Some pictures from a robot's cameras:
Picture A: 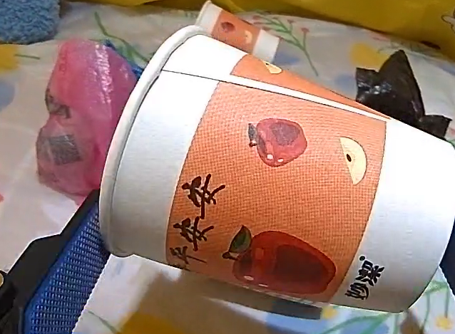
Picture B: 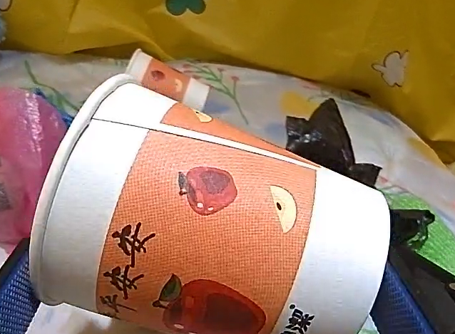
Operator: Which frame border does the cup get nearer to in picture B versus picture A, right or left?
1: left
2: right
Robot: 1: left
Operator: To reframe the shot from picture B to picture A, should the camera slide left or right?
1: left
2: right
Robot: 1: left
